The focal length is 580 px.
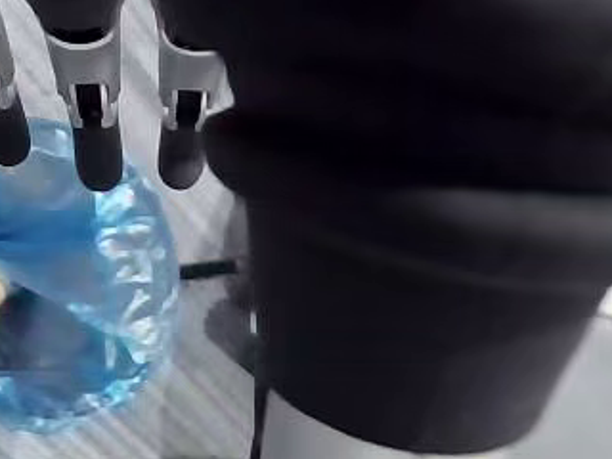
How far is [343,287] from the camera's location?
6.3 cm

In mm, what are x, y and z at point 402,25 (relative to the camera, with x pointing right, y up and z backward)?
(8, 17, -52)

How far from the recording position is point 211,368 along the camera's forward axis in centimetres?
78.2

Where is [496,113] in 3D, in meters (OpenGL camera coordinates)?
(0.016, 0.010, -0.054)

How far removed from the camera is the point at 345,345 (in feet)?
0.22

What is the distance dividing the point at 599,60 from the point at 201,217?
0.76 m

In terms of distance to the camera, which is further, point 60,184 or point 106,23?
point 60,184

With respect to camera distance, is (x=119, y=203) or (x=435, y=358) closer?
(x=435, y=358)

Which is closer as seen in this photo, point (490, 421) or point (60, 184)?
point (490, 421)

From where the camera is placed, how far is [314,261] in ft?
0.21

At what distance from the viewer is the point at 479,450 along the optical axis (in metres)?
0.07

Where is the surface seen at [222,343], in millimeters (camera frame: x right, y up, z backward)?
(-118, -160, -799)

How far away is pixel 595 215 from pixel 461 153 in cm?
1.4

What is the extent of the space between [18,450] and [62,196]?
1.148 ft

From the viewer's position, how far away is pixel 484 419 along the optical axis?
7.1 centimetres

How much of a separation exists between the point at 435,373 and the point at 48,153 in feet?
1.25

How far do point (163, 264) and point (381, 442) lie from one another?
0.39 metres

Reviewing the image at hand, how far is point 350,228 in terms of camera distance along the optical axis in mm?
59

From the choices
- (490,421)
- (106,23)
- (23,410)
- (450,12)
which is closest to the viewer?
(450,12)

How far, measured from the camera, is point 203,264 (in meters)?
0.78

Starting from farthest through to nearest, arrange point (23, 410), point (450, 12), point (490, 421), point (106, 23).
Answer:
point (23, 410) → point (106, 23) → point (490, 421) → point (450, 12)

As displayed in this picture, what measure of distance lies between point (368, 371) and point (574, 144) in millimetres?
31

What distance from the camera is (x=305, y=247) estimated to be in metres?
0.06
